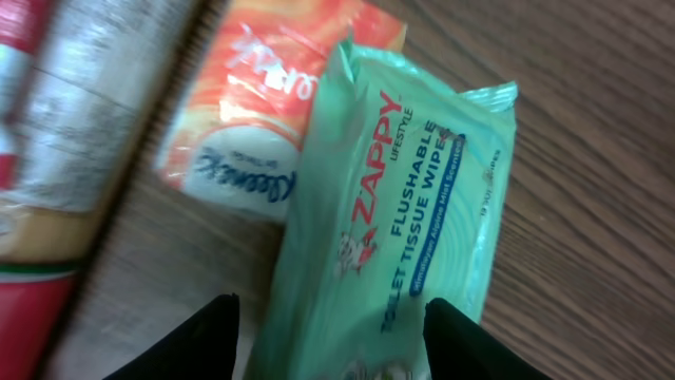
Find how much the orange pouch is above or below the end effector axis, per the wrist camera.
4.3 centimeters up
Find how much the green packet is above or below the end effector axis, per the wrist camera.
2.9 centimeters up
How far should you strafe to line up with the green packet?
1.7 centimeters right
Estimate how far from the lens the green packet is.
around 9.2 centimeters
Estimate the left/right move needed to align the gripper with the orange pouch.
2.8 centimeters left
how far till the fingertips are even with the orange pouch
around 1.9 centimeters
